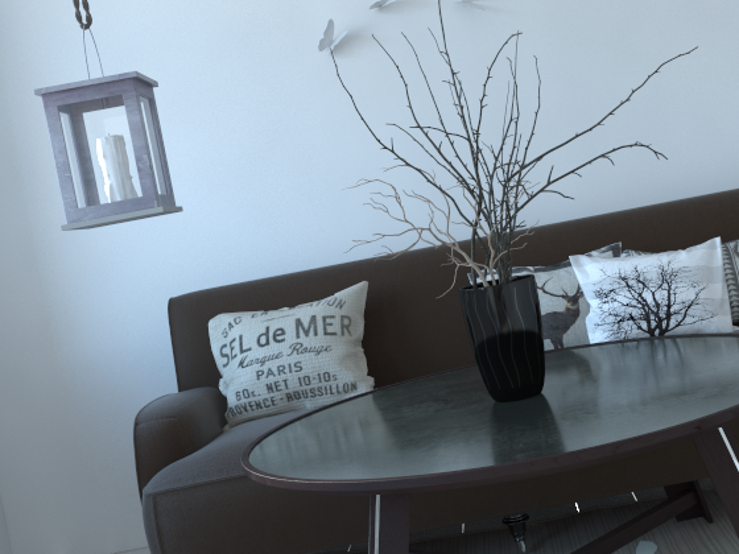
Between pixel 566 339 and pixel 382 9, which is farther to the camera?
pixel 382 9

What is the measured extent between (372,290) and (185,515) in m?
0.97

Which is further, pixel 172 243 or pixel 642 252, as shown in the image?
pixel 172 243

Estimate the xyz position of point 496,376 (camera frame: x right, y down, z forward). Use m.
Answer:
(0.29, 0.22, 2.63)

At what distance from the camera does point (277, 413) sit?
3.54 meters

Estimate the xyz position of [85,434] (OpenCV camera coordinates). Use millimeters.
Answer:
(-964, 535, 4113)

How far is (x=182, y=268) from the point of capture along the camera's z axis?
4045mm

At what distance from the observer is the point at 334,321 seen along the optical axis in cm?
358

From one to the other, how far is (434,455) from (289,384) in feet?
4.31

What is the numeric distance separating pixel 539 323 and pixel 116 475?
2.01 meters

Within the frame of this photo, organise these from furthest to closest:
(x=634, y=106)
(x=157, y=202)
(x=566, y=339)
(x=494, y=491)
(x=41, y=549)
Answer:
(x=41, y=549) → (x=634, y=106) → (x=566, y=339) → (x=494, y=491) → (x=157, y=202)

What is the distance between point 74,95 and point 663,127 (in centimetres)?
205

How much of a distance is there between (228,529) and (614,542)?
3.23 feet

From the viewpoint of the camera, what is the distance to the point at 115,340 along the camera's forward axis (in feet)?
13.4

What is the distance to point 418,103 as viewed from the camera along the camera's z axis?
3.93m

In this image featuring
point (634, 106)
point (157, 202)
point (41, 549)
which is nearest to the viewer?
point (157, 202)

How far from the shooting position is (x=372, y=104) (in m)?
3.95

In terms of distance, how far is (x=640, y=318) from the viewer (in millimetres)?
3328

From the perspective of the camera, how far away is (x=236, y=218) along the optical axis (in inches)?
158

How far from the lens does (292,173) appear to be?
3992mm

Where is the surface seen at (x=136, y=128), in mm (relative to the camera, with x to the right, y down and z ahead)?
(-516, -332, 2645)

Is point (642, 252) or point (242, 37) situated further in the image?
point (242, 37)

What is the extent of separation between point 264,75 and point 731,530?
6.91 feet
